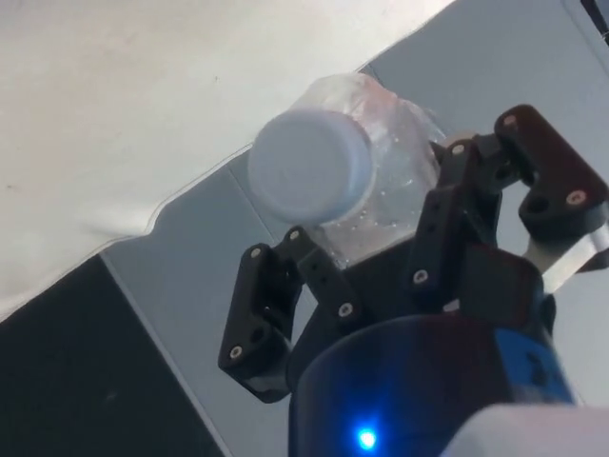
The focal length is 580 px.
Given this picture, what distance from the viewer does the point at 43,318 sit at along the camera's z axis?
116.4 cm

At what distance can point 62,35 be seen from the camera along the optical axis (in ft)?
0.871

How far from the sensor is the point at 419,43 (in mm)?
1191

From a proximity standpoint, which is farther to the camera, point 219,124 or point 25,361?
point 25,361

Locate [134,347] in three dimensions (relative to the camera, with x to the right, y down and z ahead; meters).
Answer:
(-0.402, 0.253, 1.360)

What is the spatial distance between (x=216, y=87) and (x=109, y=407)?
0.956 m

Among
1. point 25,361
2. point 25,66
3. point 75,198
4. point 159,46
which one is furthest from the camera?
point 25,361

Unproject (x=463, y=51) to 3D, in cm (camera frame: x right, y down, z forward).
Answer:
(31.5, -37.4, 116.6)

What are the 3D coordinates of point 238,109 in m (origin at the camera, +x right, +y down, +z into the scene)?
(-0.064, -0.121, 0.542)

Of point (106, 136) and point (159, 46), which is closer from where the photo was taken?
point (159, 46)

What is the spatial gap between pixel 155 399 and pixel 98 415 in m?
0.175

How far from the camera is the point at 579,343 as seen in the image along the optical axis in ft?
4.057

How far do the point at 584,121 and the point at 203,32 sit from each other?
39.22 inches

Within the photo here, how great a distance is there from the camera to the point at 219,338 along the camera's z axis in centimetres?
140.0

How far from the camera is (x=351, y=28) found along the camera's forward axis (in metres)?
0.506

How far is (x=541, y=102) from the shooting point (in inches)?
45.13

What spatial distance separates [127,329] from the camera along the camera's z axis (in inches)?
53.80

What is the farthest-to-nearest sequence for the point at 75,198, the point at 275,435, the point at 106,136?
the point at 275,435
the point at 75,198
the point at 106,136

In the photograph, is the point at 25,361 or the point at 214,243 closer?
the point at 25,361

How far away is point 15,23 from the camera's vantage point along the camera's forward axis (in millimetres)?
237

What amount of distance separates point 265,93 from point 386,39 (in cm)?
16.0

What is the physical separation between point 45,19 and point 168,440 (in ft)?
3.988

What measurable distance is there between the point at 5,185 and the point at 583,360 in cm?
119.9
